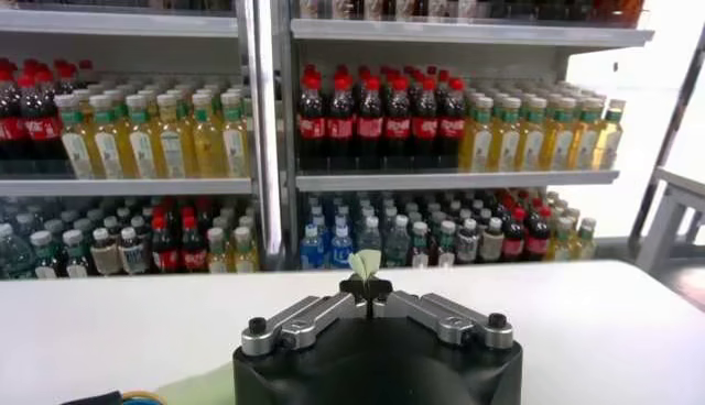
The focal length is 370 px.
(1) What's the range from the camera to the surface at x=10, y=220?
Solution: 98 centimeters
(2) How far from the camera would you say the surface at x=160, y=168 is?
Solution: 90 centimeters
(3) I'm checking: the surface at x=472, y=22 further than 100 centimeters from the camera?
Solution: no
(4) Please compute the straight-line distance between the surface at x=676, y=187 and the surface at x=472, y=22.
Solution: 59 centimeters
